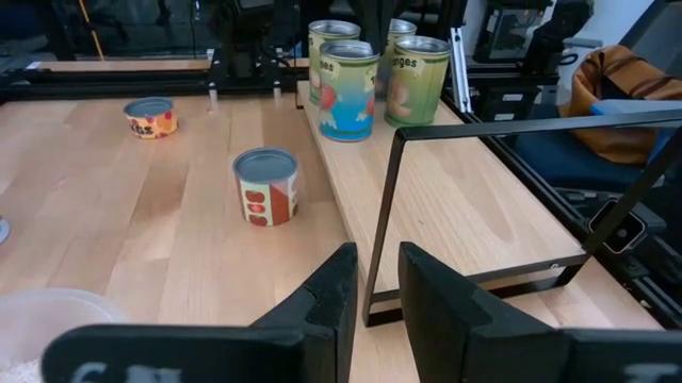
Along the gripper's forward direction, how far do the fingertips have left to the blue-topped can at column 348, row 60? Reply in plain English.
Roughly 27.9 cm ahead of the tips.
Estimate how much forward motion is left before the fingertips draw level with the silver-topped can at column 401, row 28. Reply in plain English.
41.7 cm ahead.
How far is the green-labelled can at column 420, row 52 from where the fingertips are? Reply in plain English.
33.7 cm in a straight line.
